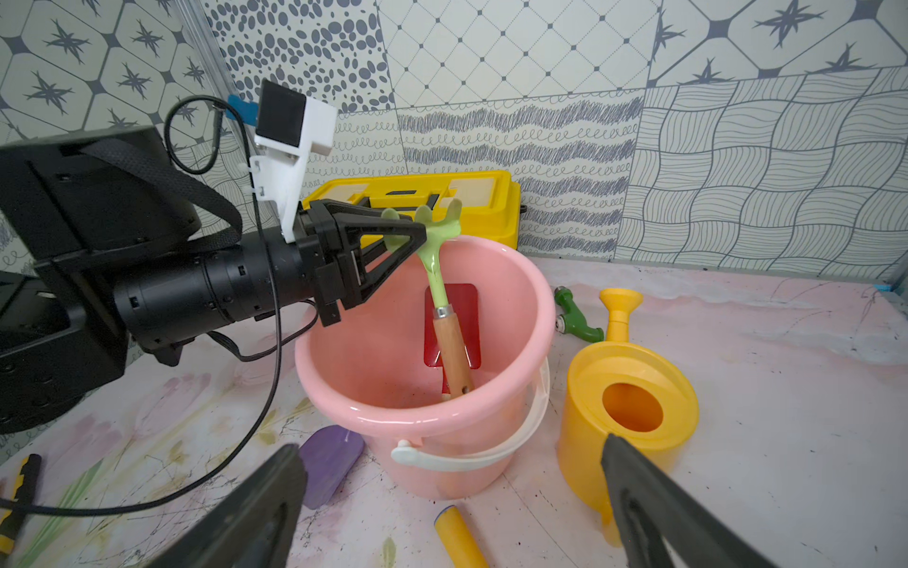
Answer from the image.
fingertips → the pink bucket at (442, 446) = 5 in
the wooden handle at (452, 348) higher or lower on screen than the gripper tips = Higher
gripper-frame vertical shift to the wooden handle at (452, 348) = 4 in down
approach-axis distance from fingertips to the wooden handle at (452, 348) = 7 in
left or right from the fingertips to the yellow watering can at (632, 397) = Right
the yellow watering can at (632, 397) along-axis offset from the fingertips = 5 in
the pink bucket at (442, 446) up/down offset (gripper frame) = 4 in down
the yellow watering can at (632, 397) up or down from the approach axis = Down
